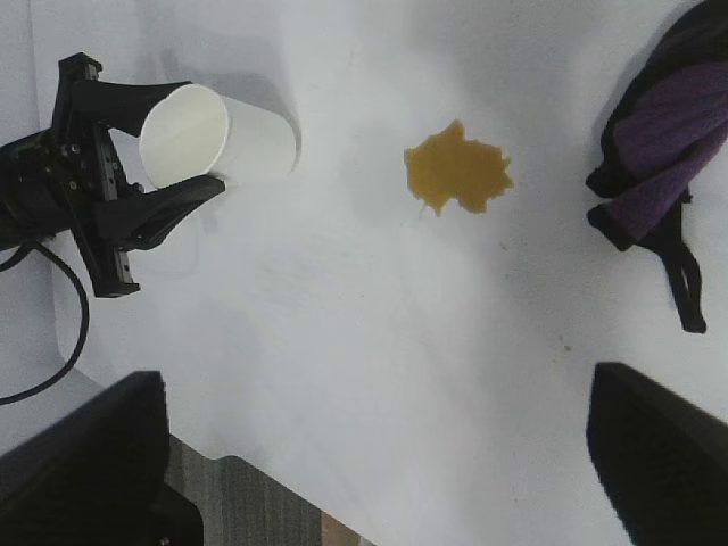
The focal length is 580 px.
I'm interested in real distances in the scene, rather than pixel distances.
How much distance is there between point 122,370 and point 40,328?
22.2cm

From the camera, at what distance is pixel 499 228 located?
320 mm

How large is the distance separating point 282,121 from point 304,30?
65mm

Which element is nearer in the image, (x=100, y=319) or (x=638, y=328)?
(x=638, y=328)

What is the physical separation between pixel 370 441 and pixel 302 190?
7.21 inches

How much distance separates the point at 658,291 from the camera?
0.886 feet

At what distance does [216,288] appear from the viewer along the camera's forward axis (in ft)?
1.652

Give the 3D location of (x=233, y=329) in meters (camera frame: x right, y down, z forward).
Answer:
(-0.113, 0.059, 0.492)

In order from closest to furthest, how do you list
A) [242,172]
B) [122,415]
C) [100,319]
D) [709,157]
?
[122,415] < [709,157] < [242,172] < [100,319]

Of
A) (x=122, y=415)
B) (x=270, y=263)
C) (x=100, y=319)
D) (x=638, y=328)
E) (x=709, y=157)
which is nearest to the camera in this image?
(x=122, y=415)

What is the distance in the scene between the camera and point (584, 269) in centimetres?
29.1

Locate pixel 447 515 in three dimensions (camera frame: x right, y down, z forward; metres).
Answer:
(0.049, 0.156, 0.358)

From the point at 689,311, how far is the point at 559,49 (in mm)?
138

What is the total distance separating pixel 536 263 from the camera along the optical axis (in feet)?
1.010

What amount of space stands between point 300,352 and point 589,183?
0.838 ft

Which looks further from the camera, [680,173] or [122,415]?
[680,173]

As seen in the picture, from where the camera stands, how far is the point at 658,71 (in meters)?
0.230

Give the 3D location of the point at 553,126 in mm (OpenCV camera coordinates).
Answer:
(93, -67, 294)

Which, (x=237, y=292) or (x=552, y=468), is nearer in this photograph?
(x=552, y=468)

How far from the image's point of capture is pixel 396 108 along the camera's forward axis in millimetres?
359

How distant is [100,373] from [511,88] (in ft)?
1.864

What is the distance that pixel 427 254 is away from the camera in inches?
13.95

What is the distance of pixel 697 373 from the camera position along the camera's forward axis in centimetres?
26.3
